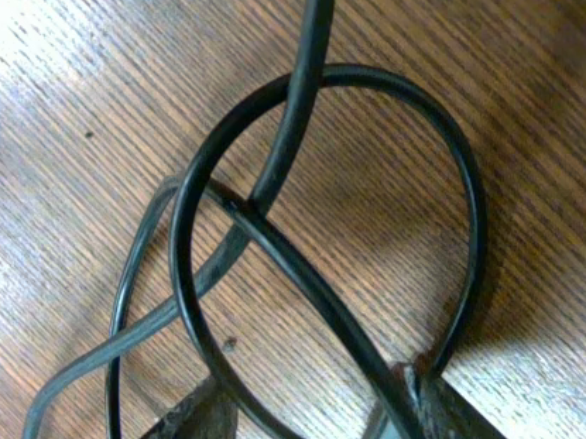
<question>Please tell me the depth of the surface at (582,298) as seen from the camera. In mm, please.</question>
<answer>88 mm</answer>
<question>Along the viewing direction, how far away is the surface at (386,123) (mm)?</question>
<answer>93 mm</answer>
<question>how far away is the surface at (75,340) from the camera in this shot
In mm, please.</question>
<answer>141 mm</answer>
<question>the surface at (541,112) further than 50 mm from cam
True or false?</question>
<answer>True</answer>
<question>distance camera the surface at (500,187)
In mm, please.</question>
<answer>88 mm</answer>
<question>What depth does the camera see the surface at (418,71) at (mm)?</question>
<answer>88 mm</answer>
